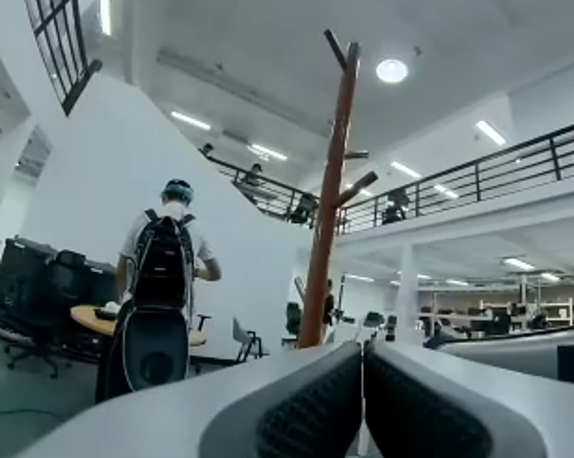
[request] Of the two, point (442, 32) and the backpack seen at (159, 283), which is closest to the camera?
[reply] The backpack seen at (159, 283)
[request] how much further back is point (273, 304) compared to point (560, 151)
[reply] 2.19m
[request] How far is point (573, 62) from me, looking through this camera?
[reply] 3.08m
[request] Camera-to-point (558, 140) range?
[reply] 3.16m
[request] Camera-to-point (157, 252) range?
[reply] 1.50m
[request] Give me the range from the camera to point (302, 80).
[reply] 6.90m
